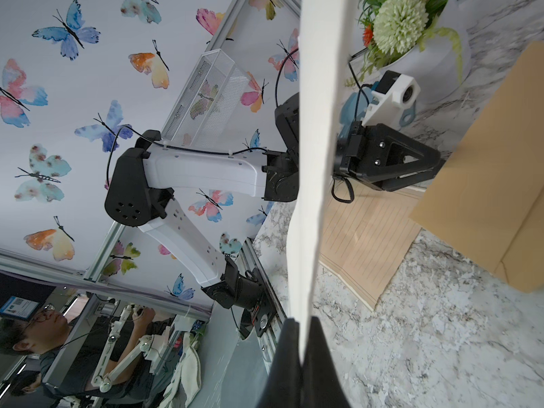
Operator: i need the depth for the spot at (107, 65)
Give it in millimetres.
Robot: It's 693 millimetres away.
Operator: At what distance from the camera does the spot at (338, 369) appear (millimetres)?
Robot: Somewhere near 327 millimetres.
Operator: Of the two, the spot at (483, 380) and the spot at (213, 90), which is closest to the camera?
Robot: The spot at (483, 380), I think.
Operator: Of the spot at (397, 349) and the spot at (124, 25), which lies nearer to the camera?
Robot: The spot at (397, 349) is closer.
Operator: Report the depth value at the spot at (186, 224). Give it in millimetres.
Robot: That's 449 millimetres.
